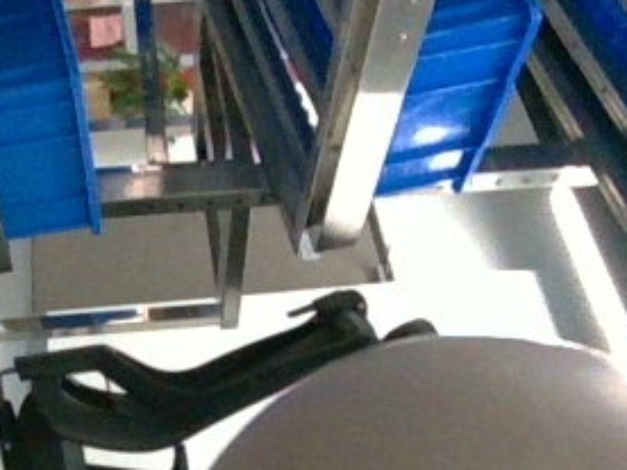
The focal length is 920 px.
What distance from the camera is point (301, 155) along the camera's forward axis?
4.870ft

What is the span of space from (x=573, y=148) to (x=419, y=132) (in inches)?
16.03

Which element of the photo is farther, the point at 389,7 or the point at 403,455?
the point at 389,7

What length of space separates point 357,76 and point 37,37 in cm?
42.6

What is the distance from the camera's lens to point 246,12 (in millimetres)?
1461

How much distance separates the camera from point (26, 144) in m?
1.29

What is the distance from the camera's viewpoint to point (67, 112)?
125.6 centimetres

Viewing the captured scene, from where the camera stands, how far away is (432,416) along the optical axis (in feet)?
0.25

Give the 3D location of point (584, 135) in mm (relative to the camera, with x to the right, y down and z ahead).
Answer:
(470, -171, 1722)

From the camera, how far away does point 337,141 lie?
1.33 metres

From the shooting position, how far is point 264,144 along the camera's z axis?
157.8cm

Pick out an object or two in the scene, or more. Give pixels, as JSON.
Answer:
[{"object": "office chair", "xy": [85, 427]}]

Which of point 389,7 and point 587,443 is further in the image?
point 389,7

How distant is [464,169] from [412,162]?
10.6cm

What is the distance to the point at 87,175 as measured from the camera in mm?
1406

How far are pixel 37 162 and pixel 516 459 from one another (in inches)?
52.63

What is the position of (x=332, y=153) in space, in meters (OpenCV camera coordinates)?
(0.024, -0.115, 1.348)
